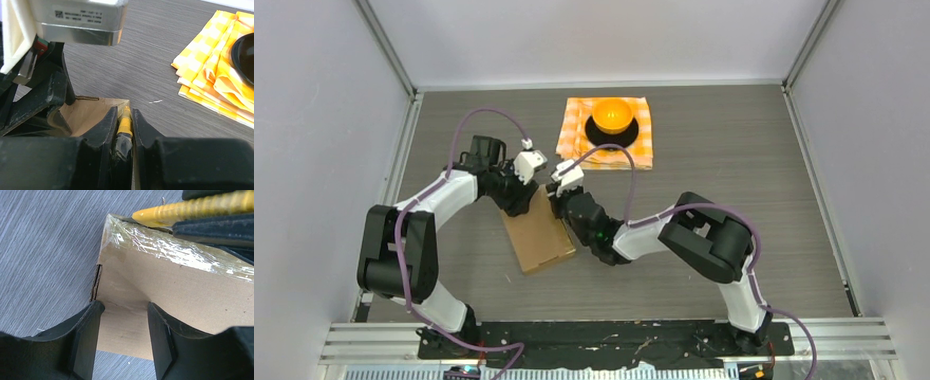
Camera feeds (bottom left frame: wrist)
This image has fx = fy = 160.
### Lateral offset direction of the yellow cutter at (166,211) relative to the TCP: left or right?
a. left b. right
b.

### How much reach is still needed along the approach axis to get level with the yellow cutter at (166,211), in centimetres?
0.6cm.

